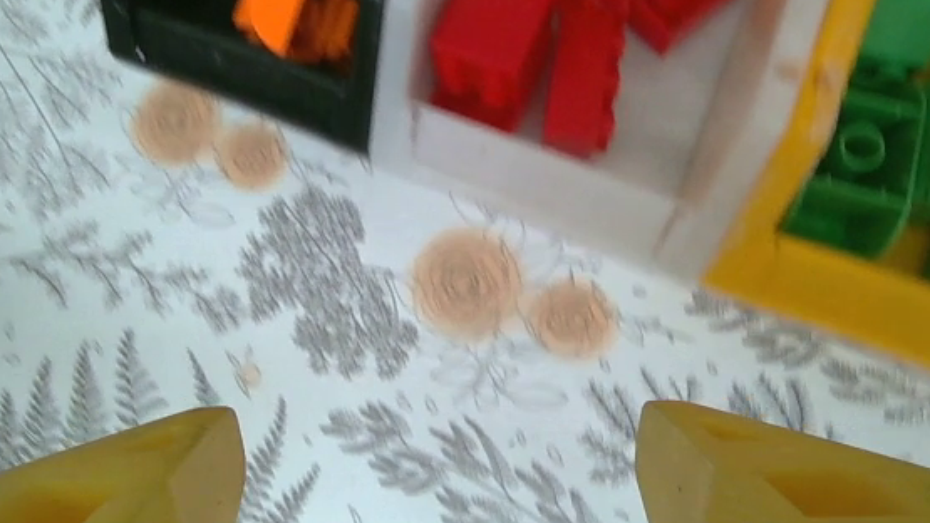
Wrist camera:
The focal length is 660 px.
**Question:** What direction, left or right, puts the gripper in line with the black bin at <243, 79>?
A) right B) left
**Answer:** B

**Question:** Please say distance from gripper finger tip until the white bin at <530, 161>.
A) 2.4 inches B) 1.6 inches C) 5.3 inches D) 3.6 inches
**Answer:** C

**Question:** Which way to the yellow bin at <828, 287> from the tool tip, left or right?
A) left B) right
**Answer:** B

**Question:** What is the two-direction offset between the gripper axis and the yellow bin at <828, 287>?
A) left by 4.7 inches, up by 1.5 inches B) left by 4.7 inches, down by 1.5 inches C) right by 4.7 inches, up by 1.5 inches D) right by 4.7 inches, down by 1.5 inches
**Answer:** D

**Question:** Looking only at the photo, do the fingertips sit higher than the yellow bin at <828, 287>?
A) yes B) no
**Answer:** B

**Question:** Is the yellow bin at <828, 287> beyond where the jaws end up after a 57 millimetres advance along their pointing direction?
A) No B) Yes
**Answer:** B

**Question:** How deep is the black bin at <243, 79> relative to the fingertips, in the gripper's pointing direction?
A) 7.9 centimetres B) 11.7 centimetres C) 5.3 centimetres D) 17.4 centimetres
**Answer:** D

